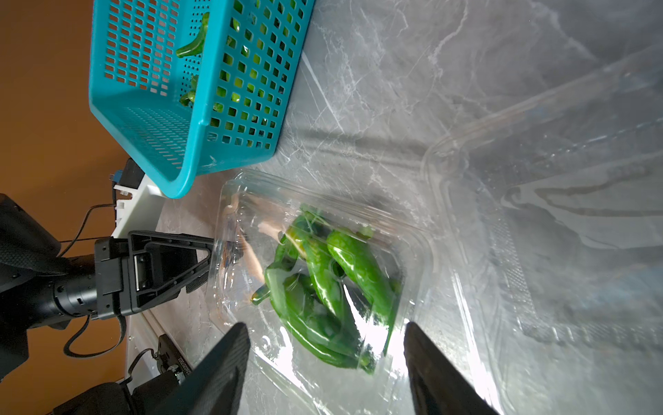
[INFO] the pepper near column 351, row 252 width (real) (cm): 2.1
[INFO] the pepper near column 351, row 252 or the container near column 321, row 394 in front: pepper
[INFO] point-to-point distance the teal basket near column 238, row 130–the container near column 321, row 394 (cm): 24.2
